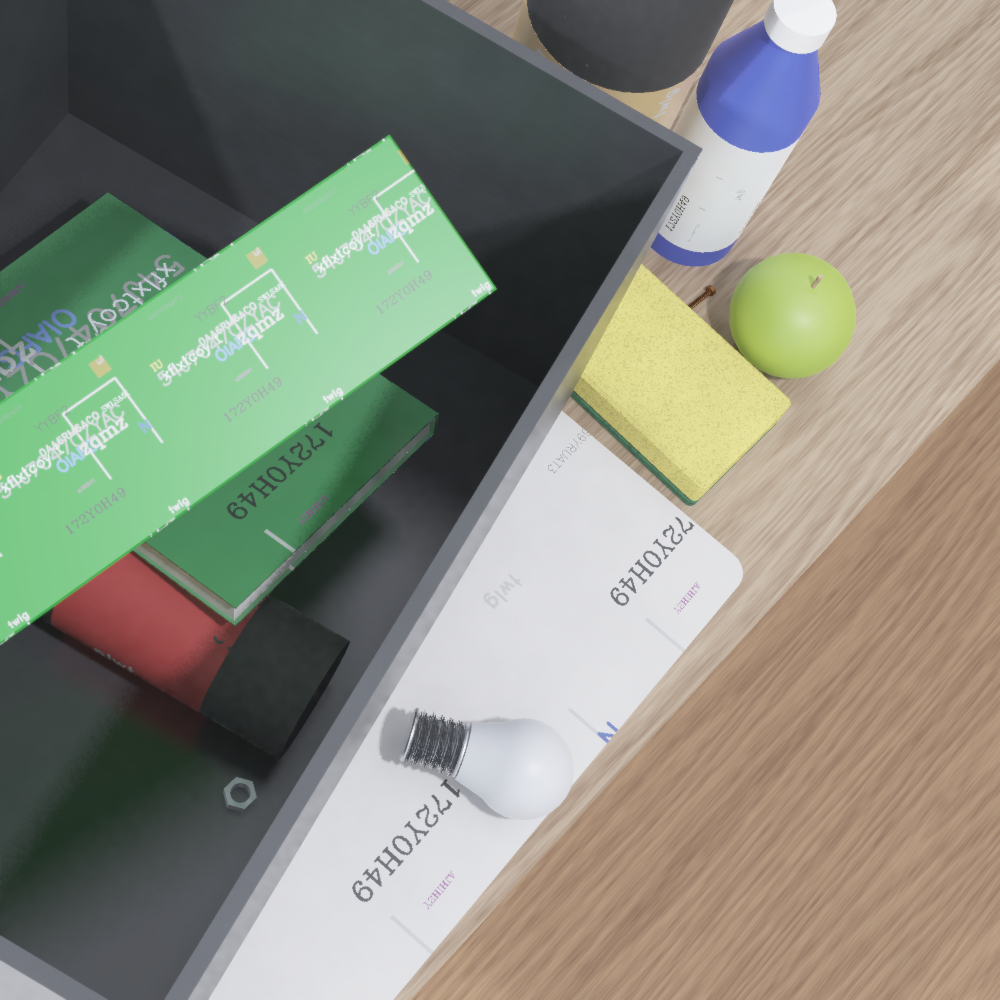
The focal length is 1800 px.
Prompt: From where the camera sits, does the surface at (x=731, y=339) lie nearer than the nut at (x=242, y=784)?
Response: Nope.

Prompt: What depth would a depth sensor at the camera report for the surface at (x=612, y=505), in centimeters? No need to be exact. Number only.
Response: 90

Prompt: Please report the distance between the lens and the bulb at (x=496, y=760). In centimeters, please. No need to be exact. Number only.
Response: 79

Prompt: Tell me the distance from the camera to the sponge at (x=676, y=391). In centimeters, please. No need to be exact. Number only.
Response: 90

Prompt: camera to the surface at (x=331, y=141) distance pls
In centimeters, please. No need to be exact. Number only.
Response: 83

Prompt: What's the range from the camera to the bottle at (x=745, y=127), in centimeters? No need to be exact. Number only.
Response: 86

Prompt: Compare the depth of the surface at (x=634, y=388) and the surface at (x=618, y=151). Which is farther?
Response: surface at (x=634, y=388)

